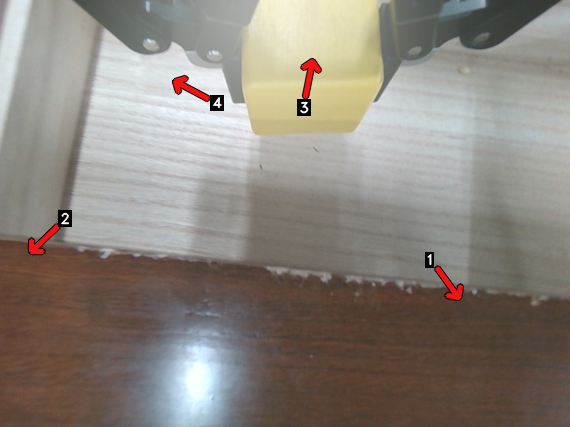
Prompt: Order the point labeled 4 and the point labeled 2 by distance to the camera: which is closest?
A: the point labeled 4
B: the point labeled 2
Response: B

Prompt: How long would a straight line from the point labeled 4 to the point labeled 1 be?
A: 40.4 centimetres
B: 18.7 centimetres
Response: B

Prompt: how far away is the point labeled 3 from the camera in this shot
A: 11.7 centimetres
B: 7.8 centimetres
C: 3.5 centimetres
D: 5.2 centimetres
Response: A

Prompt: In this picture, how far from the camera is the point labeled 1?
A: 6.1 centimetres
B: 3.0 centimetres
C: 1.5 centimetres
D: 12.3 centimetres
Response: D

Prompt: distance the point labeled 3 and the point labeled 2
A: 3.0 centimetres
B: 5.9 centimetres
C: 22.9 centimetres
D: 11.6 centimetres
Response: D

